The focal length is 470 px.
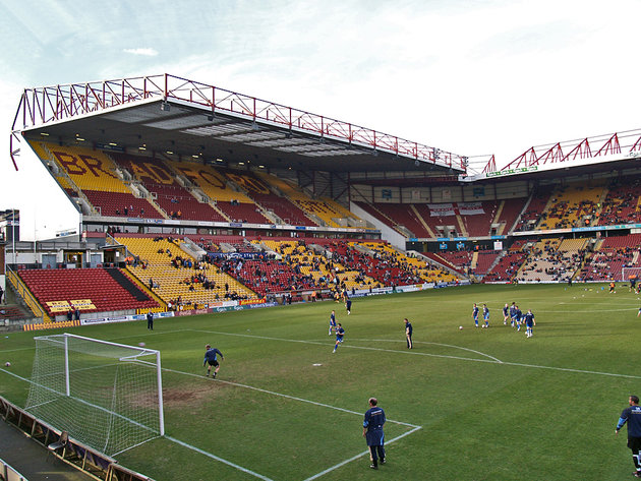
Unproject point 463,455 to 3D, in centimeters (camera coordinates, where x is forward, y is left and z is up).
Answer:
(992, -300, -451)

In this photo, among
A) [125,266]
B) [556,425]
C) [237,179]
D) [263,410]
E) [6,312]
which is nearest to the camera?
[556,425]

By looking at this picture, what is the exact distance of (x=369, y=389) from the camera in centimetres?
1519

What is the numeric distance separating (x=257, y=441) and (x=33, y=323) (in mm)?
30142

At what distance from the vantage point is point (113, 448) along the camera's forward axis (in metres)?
11.3

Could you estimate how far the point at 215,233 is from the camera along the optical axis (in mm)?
60938

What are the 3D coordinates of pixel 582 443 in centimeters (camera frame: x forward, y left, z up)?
(1018, -565, -439)

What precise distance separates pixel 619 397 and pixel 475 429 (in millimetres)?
5032

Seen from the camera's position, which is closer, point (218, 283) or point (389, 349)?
point (389, 349)

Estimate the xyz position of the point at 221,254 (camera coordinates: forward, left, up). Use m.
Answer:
(54.62, 11.48, -1.65)

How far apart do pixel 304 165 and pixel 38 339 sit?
60.4m

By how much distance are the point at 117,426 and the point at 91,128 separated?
47.3 m

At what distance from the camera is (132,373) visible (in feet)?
56.4

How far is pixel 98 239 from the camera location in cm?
4919

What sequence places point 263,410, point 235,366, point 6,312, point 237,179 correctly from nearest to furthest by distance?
point 263,410
point 235,366
point 6,312
point 237,179

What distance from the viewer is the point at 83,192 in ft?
169

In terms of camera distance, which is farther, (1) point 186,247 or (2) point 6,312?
(1) point 186,247

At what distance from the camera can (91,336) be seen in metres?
29.3

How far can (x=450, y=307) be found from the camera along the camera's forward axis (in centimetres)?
3906

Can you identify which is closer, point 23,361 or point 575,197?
point 23,361

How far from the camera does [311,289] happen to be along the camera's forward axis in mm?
54219

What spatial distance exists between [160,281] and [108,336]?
52.9ft

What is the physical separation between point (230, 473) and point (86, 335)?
23.8 m
